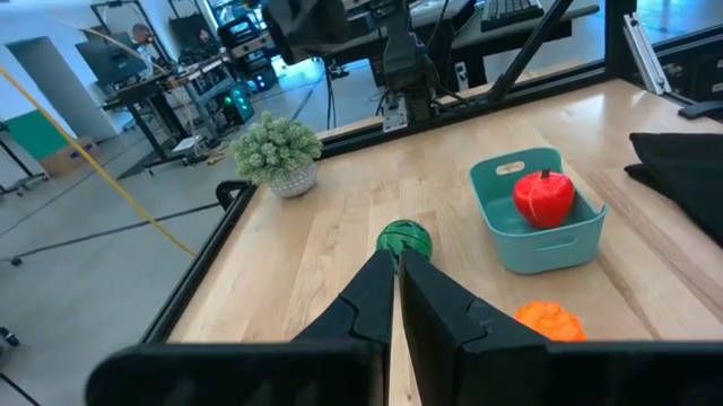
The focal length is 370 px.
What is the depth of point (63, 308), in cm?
243.4
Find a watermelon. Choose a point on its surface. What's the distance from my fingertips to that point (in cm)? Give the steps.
Where the fingertips would meet: at (398, 270), depth ≈ 11.0 cm
Watermelon: at (402, 239), depth ≈ 37.5 cm
Forward = object depth - fingertip depth = 37.5 - 11.0 = 26.5 cm
Right of the fingertips ≈ 2.9 cm
Down from the fingertips ≈ 1.5 cm
Total distance = √(forward² + right² + down²) = √(26.5² + 2.9² + 1.5²) = 26.7 cm
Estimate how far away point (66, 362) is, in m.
1.93
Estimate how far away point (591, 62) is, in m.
0.71
